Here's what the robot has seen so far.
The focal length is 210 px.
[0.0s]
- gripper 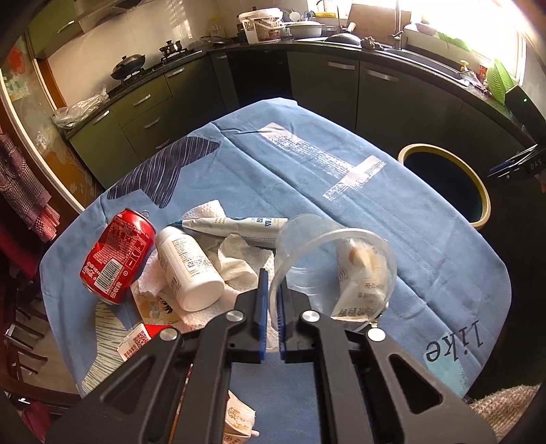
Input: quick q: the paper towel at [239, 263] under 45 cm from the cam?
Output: yes
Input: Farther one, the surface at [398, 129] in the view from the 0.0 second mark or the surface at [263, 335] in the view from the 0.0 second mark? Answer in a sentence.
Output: Comparing how far the surface at [398, 129] in the view from the 0.0 second mark and the surface at [263, 335] in the view from the 0.0 second mark are from the camera, the farther is the surface at [398, 129] in the view from the 0.0 second mark.
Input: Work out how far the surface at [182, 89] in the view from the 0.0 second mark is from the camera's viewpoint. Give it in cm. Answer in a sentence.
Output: From the lens, the surface at [182, 89] in the view from the 0.0 second mark is about 128.1 cm away.
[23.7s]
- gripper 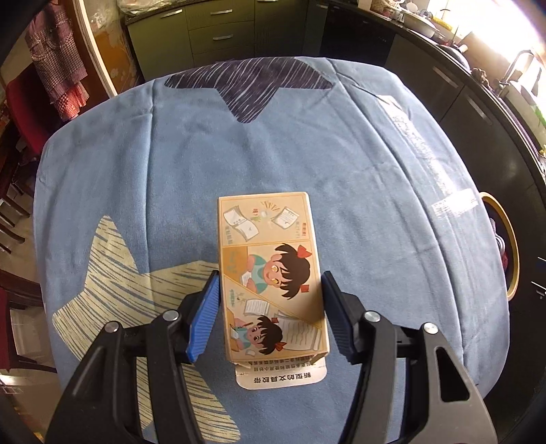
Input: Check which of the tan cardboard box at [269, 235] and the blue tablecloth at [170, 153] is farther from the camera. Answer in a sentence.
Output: Of the tan cardboard box at [269, 235] and the blue tablecloth at [170, 153], the one sitting further away is the blue tablecloth.
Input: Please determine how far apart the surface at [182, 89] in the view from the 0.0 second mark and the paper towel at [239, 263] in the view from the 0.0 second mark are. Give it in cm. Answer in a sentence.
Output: In the real scene, the surface at [182, 89] in the view from the 0.0 second mark and the paper towel at [239, 263] in the view from the 0.0 second mark are separated by 166.6 cm, point to point.
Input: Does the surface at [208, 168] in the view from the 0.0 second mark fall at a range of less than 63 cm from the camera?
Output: yes
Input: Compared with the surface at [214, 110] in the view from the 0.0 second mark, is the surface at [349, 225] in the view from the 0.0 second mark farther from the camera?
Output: no
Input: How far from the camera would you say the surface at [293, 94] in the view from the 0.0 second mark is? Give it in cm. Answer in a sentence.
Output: Relative to the camera, the surface at [293, 94] in the view from the 0.0 second mark sits at a depth of 95.2 cm.
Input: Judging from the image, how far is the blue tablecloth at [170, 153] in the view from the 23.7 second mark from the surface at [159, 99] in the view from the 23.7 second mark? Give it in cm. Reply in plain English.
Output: Straight-line distance, the blue tablecloth at [170, 153] in the view from the 23.7 second mark to the surface at [159, 99] in the view from the 23.7 second mark: 10.1 cm.
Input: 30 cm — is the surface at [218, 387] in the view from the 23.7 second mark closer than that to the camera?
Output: yes
